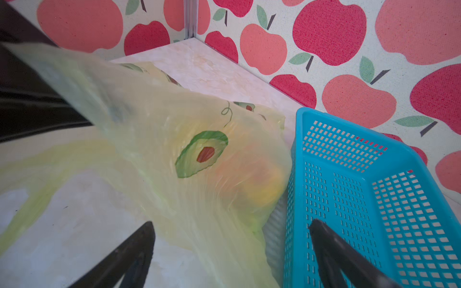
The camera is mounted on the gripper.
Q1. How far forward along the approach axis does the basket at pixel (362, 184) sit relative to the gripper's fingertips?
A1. 247 millimetres or so.

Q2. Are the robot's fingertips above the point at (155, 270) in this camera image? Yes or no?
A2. Yes.

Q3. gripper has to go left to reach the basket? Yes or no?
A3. No

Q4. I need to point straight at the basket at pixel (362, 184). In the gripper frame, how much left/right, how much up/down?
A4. Move the gripper 319 millimetres to the right and 179 millimetres down.

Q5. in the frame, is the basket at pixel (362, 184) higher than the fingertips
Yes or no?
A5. Yes.

